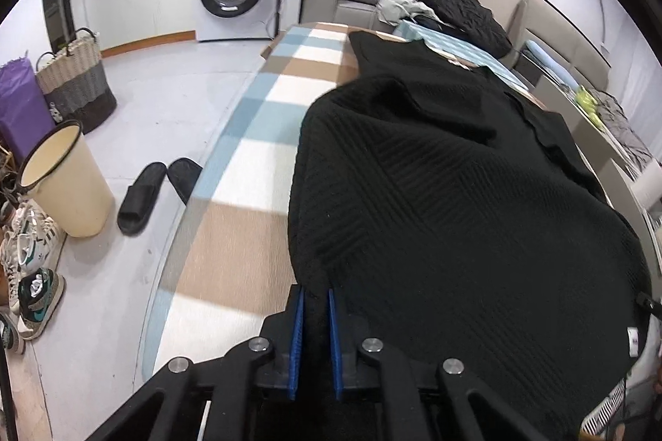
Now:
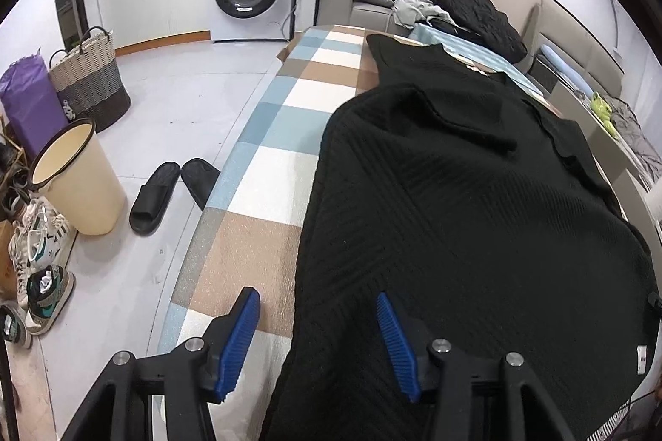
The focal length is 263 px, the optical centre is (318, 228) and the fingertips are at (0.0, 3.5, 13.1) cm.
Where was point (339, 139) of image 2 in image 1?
[318, 124]
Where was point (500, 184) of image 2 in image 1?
[479, 165]
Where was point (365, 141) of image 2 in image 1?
[344, 125]
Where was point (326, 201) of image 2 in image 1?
[309, 179]
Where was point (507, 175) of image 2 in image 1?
[486, 157]
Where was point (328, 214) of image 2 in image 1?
[310, 192]
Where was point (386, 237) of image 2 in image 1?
[364, 214]
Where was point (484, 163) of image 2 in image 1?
[461, 151]
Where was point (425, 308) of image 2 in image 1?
[402, 284]
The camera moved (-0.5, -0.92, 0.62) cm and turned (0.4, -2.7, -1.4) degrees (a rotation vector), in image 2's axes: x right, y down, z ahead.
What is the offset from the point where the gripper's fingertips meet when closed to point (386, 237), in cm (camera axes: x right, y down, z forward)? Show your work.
Match in image 1: (364, 214)
Lens distortion: too large to triangulate
Estimated depth ≈ 15.7 cm
Right of the camera = (x − centre x) × depth ÷ focal length = (386 − 318) × 15.7 ÷ 263 = 4.1 cm
Down from the camera = (y − centre y) × depth ÷ focal length = (237 − 228) × 15.7 ÷ 263 = 0.5 cm
From the fingertips = (right, down, depth) − fingertips = (4.1, 0.5, 15.7) − (0.0, 3.5, 13.1) = (4.1, -3.0, 2.6) cm
If I closed now, would that point be between the fingertips? no
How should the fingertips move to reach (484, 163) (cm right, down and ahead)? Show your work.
Match in image 1: (461, 151)
Lens distortion: too large to triangulate
Estimated depth ≈ 18.8 cm
Right of the camera ≈ 14.2 cm
Down from the camera ≈ -5.5 cm
From the fingertips = (right, down, depth) − fingertips = (14.2, -5.5, 18.8) − (0.0, 3.5, 13.1) = (14.2, -9.0, 5.7) cm
If I closed now, would that point be between the fingertips? no
